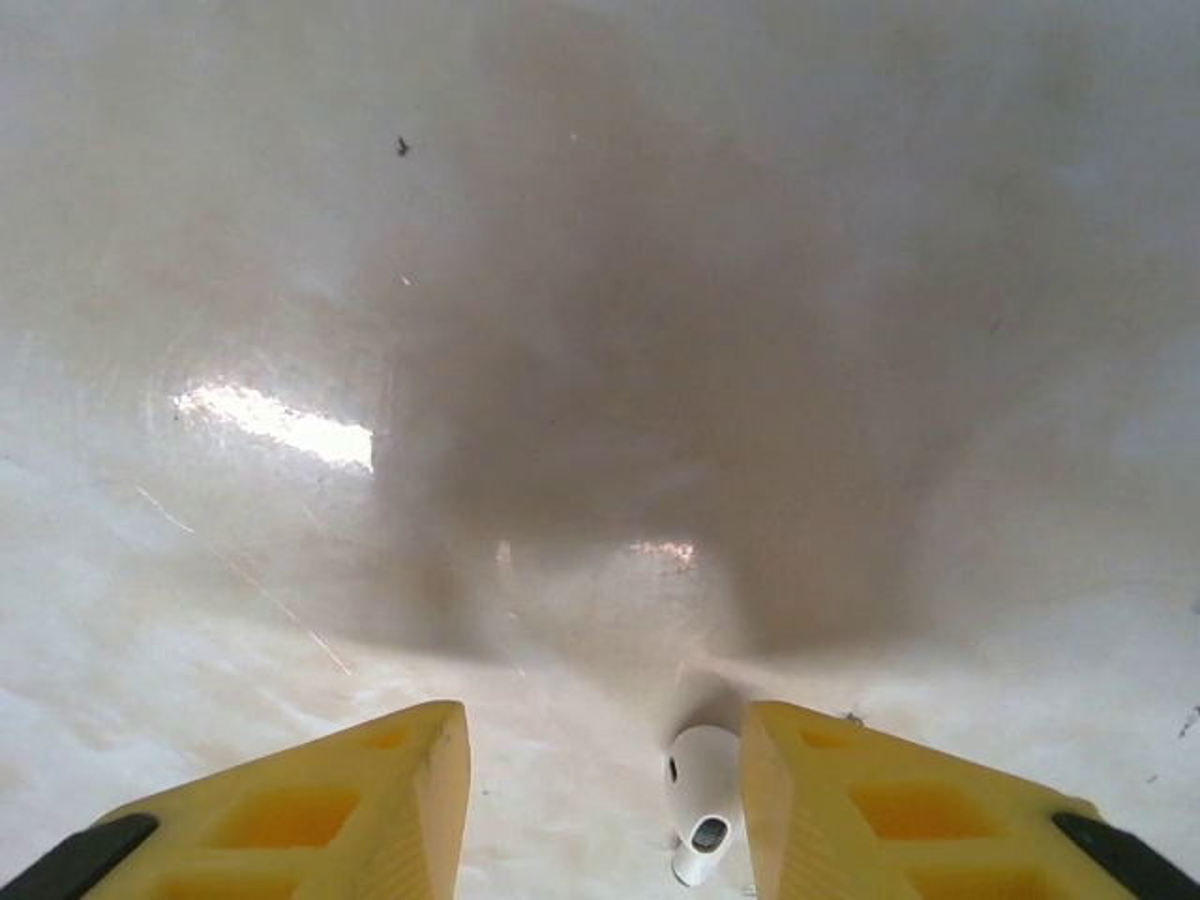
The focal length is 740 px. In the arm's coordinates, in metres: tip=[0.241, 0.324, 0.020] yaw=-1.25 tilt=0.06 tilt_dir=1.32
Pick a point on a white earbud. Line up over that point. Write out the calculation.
White earbud: pixel (702, 758)
Spot straight below the gripper: (608, 671)
Error right in the picture ≈ 0.014 m
Error up in the picture ≈ -0.012 m
Picture right, in the arm's axes = (cos(yaw), sin(yaw)) = (cos(-1.25), sin(-1.25)) = (0.315, -0.949)
Picture up, in the arm's axes = (-sin(yaw), cos(yaw)) = (0.949, 0.315)
Move = error right × picture right + error up × picture up = 0.014 × (0.315, -0.949) + (-0.012) × (0.949, 0.315) = (-0.007, -0.017) m
Goal = tip + move = (0.241, 0.324) + (-0.007, -0.017) = (0.234, 0.307) m
Distance to move = √((-0.007)² + (-0.017)²) = 0.018 m
Already lined up (within 0.02 m)? 0.018 < 0.02, so yes
